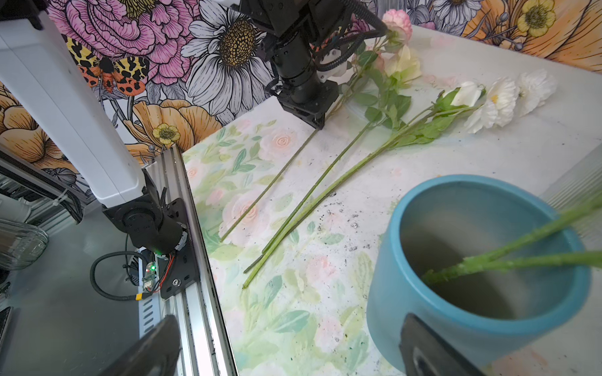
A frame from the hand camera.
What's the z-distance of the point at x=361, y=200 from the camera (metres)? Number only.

0.376

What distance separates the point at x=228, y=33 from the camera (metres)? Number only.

0.545

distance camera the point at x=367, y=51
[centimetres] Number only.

51.5

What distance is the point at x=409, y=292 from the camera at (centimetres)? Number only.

10.1

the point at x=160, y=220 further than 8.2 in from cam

yes

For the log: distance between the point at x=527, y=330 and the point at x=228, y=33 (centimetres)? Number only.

66.0

